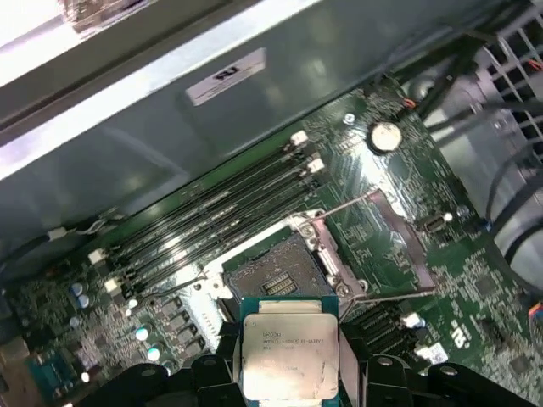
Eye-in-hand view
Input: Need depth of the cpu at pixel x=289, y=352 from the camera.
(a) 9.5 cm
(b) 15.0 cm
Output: b
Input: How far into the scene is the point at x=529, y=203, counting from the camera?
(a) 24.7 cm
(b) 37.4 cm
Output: a
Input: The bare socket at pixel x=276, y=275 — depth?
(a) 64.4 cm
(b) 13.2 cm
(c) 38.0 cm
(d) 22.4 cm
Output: d
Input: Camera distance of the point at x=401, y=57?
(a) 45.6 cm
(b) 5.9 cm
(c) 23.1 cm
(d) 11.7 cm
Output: c
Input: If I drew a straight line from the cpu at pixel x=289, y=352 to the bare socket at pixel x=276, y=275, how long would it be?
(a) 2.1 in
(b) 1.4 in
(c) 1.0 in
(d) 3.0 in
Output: d
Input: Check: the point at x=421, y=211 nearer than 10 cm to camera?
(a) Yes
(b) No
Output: b
